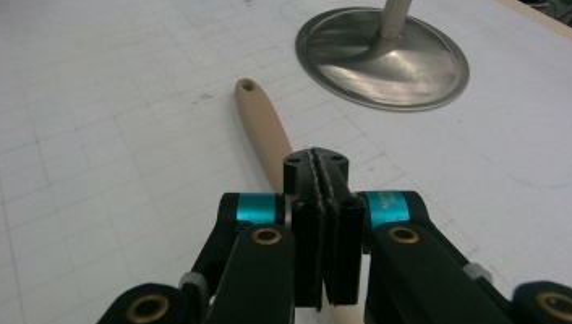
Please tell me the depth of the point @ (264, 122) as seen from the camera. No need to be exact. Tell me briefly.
9 inches or so.
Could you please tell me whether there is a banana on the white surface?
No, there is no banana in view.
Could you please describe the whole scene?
A black robotic gripper with teal bands is in the foreground, its jaws closed together above a white surface marked with a faint grid. A beige, rounded handle with a hole near its end extends out from behind the gripper. Toward the top right is a shiny, round metal base with a post rising from it.
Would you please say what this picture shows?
It shows a black gripper with teal bands over a white, faintly gridded surface, with a beige handle-like object behind it and a round metal base with a post nearby.
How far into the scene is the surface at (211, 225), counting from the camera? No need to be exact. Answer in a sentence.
It's roughly 7 inches from the lens.
